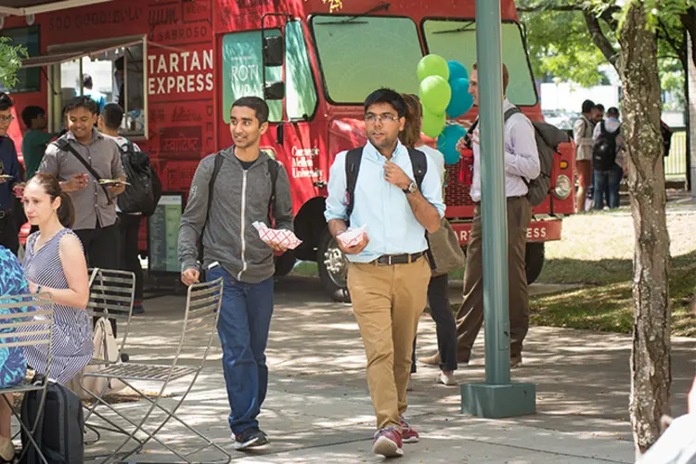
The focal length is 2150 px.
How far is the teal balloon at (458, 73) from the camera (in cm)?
1700.6
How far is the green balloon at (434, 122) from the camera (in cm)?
1546.8
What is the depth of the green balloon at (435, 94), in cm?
1529.7
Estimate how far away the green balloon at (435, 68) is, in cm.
1621.3
